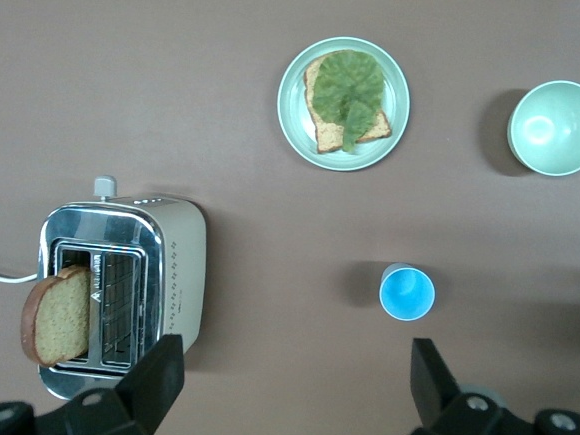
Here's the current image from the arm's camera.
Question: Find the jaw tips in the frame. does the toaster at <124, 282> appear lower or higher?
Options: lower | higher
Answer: higher

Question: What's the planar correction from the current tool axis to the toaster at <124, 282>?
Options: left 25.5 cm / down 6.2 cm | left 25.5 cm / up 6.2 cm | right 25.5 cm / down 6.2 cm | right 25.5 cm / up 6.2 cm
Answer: left 25.5 cm / down 6.2 cm

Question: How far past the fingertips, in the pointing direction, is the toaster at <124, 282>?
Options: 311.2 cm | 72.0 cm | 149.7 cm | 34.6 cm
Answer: 34.6 cm

